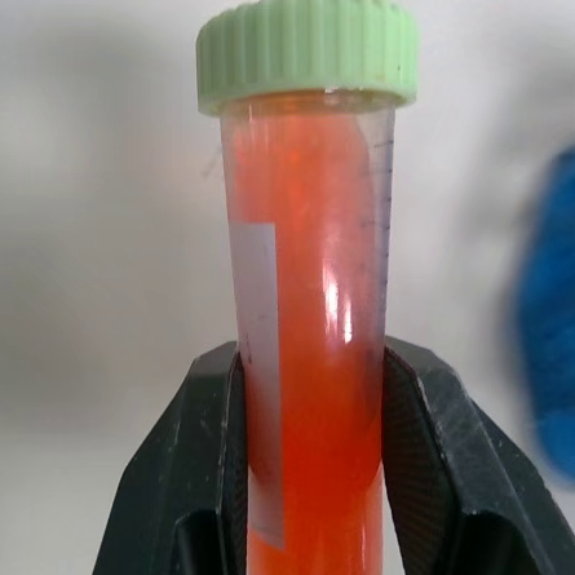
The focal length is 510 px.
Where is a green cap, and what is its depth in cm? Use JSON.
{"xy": [269, 45], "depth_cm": 6.5}
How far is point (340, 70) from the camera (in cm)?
6.5
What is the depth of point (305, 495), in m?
0.083
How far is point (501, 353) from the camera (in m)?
0.179
